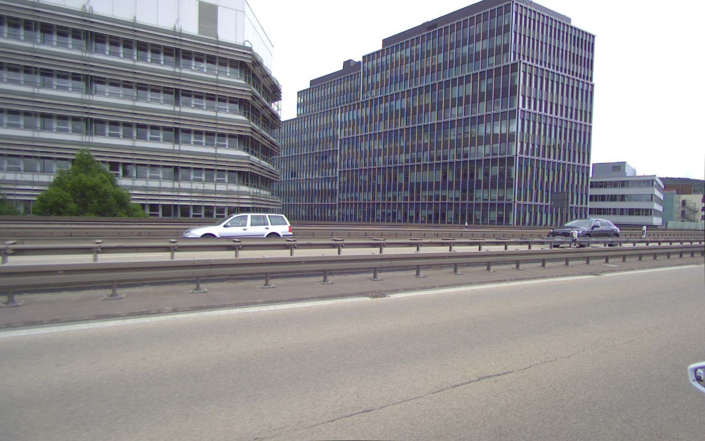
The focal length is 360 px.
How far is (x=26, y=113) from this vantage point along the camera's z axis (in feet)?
133

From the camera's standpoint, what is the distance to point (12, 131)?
36.2 meters

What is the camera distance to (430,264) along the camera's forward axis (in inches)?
410

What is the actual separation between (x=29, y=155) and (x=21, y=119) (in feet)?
20.4

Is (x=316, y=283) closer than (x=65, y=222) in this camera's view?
Yes

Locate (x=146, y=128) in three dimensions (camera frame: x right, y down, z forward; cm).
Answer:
(-2367, -1030, 4096)

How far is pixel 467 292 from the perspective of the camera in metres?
7.73

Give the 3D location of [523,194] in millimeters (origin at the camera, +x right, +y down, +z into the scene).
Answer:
(32588, -5250, 70143)

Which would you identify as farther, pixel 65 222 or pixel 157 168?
pixel 157 168

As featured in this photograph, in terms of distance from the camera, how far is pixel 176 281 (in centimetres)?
710

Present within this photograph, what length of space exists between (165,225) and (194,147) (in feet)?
88.7

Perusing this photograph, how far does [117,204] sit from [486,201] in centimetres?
6274

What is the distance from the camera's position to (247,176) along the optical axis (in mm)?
44343

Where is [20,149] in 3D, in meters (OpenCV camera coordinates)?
(-32.90, -6.94, 35.47)

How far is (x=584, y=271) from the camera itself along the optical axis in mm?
11551

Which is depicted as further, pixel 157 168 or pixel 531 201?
pixel 531 201

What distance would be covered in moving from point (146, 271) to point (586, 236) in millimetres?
16410

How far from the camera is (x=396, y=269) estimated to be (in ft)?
31.5

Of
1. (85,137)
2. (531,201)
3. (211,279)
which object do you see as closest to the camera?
(211,279)

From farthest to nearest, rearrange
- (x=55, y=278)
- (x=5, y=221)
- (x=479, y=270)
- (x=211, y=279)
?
(x=5, y=221) > (x=479, y=270) > (x=211, y=279) > (x=55, y=278)

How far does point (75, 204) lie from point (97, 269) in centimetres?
2231

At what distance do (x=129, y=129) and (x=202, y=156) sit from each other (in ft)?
43.7

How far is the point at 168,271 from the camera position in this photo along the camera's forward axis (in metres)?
6.27
